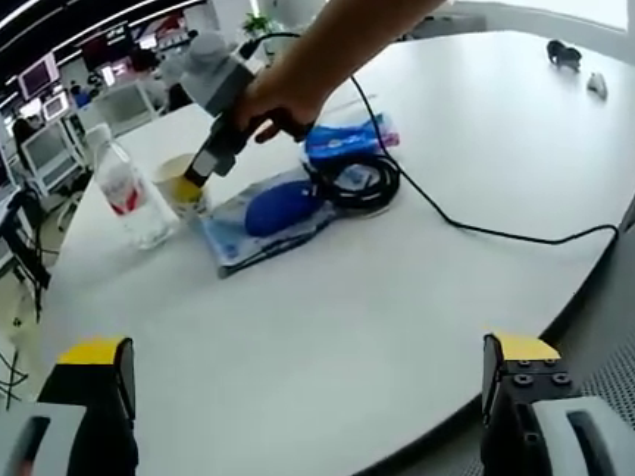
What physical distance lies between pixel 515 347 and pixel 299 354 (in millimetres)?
180

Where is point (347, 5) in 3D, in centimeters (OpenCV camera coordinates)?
(2.7, -18.4, 19.7)

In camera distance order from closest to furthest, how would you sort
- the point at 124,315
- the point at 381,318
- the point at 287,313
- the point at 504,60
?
the point at 381,318
the point at 287,313
the point at 124,315
the point at 504,60

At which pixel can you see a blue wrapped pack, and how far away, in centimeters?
[346,137], 43.6 centimeters

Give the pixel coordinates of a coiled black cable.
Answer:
[365, 185]

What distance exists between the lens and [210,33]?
0.804ft

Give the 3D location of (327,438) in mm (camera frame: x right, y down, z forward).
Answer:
(9, 139, 183)

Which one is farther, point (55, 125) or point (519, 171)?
point (55, 125)

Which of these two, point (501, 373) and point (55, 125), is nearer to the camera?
point (501, 373)

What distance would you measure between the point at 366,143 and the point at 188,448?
0.405 meters

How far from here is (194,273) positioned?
13.11 inches

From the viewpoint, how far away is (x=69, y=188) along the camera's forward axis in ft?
8.070

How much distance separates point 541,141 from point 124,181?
610 millimetres

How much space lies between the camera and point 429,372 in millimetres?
205

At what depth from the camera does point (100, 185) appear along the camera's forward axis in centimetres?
31.0

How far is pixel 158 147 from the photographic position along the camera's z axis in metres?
0.714

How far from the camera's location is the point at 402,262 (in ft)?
0.951

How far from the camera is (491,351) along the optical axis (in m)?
0.096

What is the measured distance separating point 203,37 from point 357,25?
0.151m
